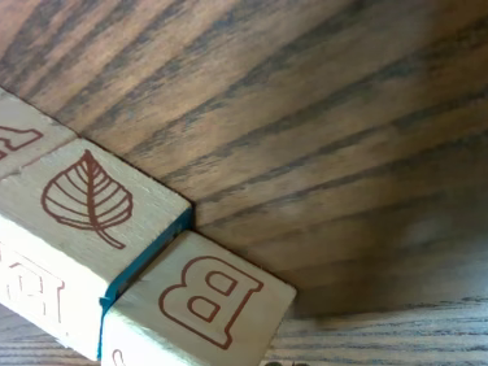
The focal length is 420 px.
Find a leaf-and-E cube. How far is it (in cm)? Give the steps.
Pixel: (77, 218)
Endpoints: (12, 309), (116, 159)
Apparent size = sqrt((116 - 12)**2 + (309 - 159)**2) = 183 px
Physical size ~ 3.8 cm
Depth = focal length * physical size / apparent size = 420 * 3.8 / 183 = 8.7 cm
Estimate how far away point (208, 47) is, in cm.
7.3
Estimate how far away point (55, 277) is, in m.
0.076
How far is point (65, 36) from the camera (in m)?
0.083
